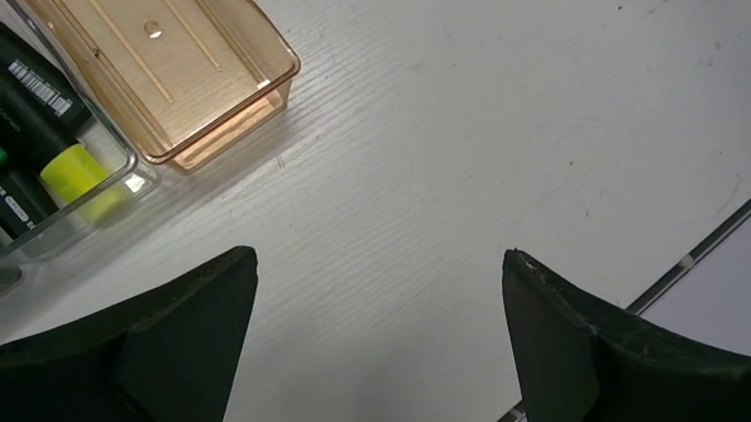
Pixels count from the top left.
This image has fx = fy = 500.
Query: how far is the hand from the yellow cap at pixel (x=73, y=172) at the finger tips
[cm] Just the number.
Result: 17.7
Query: How far does the hand have to reach forward to get level with the amber bin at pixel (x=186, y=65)? [cm] Just the number.
Result: 15.2
